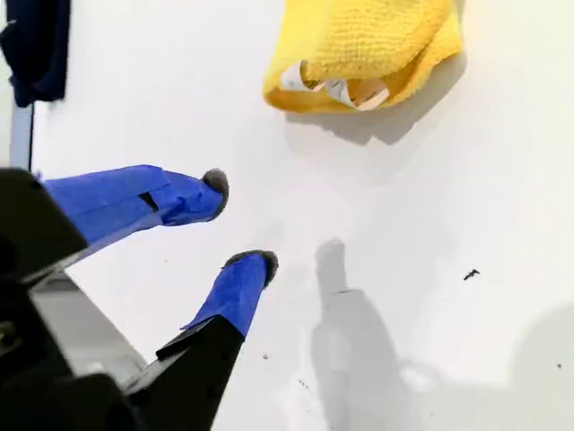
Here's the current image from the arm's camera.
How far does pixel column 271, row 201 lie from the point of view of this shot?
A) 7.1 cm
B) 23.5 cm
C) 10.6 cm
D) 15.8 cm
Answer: B
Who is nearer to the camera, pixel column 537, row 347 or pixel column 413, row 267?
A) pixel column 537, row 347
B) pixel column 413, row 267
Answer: A
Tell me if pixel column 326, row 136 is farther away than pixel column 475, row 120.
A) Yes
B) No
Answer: A
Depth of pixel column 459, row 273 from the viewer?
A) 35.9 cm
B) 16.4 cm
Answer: B
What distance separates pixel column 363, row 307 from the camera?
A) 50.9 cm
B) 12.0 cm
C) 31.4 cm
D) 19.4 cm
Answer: D
